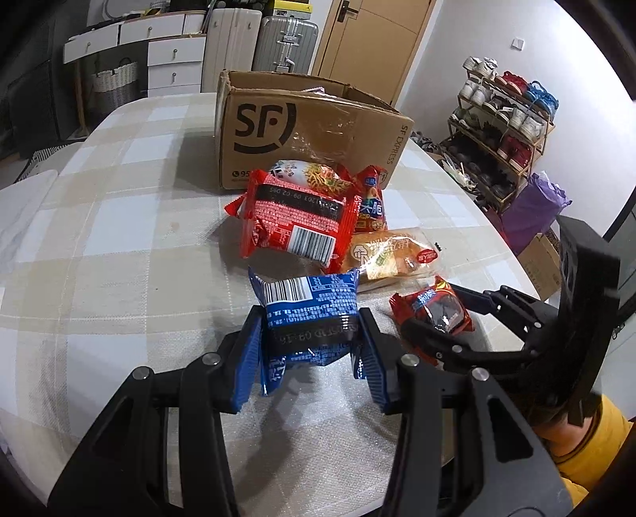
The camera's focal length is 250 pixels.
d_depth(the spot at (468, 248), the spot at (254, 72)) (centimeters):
3.8
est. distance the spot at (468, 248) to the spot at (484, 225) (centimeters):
12.1
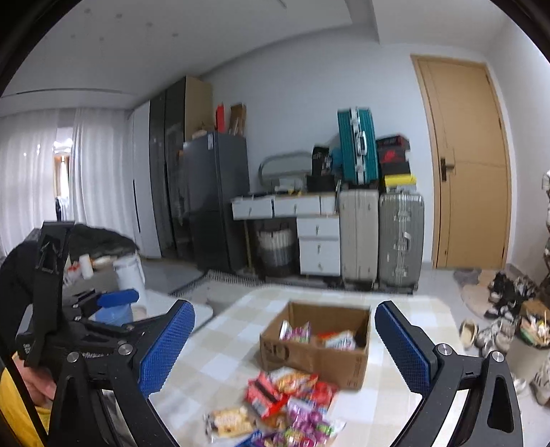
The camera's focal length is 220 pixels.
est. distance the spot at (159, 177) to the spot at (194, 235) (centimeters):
94.9
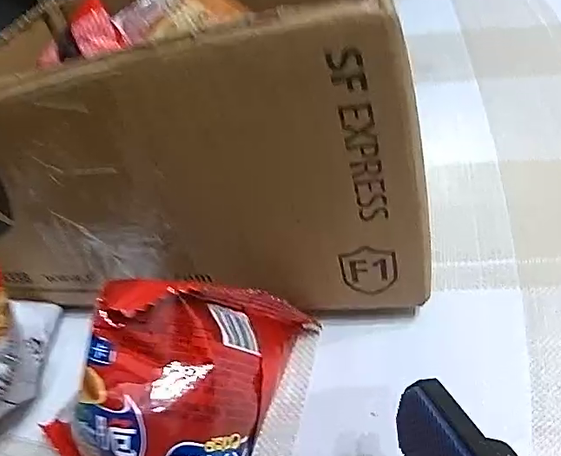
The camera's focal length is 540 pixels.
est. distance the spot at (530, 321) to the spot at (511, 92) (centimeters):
14.6
